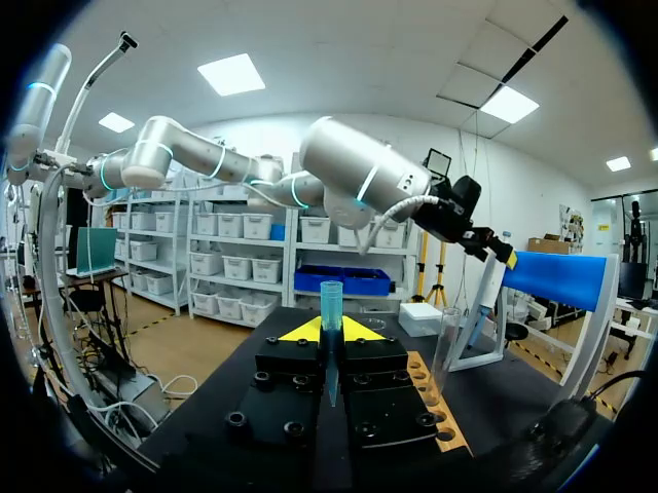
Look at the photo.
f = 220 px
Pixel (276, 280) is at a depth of 201.9 cm.
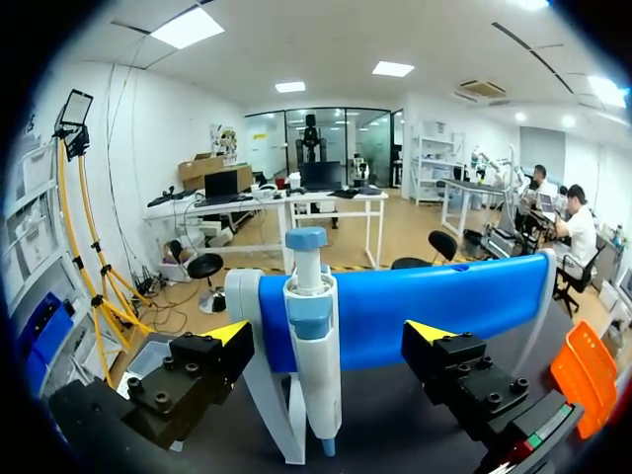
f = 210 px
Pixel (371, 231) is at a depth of 282.7 cm.
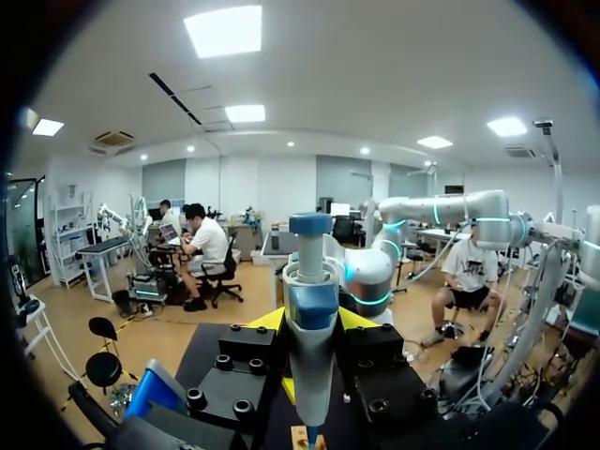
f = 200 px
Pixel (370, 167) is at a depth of 569.7 cm.
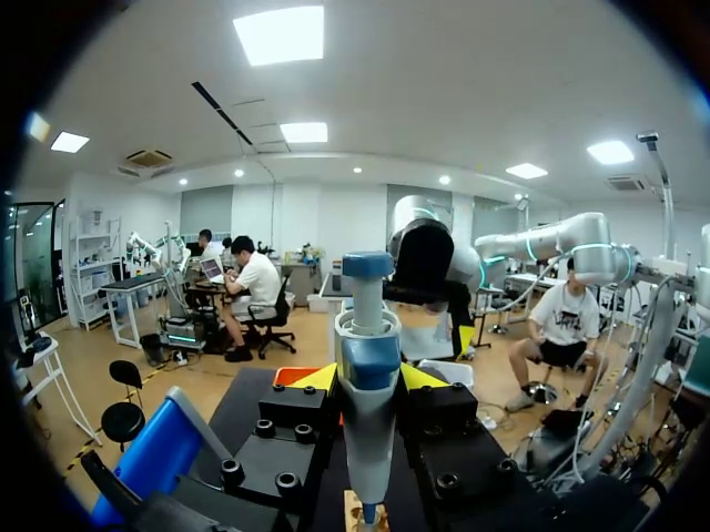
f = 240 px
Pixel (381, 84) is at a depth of 162.3 cm.
